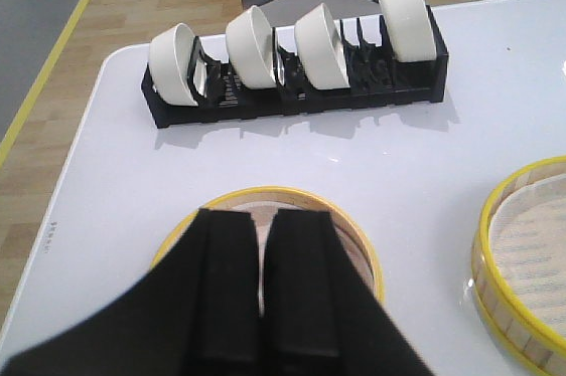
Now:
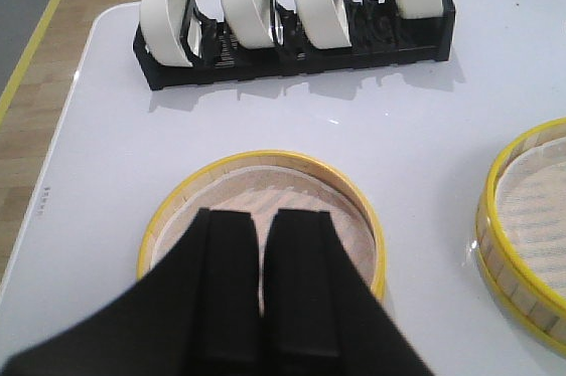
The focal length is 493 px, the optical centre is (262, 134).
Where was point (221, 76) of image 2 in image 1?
[224, 115]
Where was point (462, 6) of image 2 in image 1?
[455, 50]
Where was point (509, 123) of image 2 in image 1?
[502, 162]
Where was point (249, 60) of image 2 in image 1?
[252, 100]
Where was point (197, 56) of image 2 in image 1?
[202, 96]
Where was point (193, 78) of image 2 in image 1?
[198, 117]
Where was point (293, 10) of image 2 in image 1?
[294, 52]
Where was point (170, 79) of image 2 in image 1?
[176, 118]
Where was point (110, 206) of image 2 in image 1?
[115, 241]
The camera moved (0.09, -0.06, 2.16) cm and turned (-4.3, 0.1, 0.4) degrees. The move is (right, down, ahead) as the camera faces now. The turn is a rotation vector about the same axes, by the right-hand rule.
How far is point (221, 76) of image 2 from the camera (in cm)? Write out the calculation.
In image 1: (224, 115)
Lens distortion: small
With the camera's turn undone = (224, 115) rotated by (4.3, -0.1, -0.4) degrees = (223, 78)
Parallax in x = 223 − 221 = 2 px, too small to triangulate
Estimated depth ≈ 67.5 cm
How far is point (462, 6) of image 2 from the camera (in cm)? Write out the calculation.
In image 1: (455, 50)
Lens distortion: small
With the camera's turn undone = (455, 50) rotated by (4.3, -0.1, -0.4) degrees = (456, 10)
Parallax in x = 456 − 462 = -6 px, too small to triangulate
Estimated depth ≈ 70.4 cm
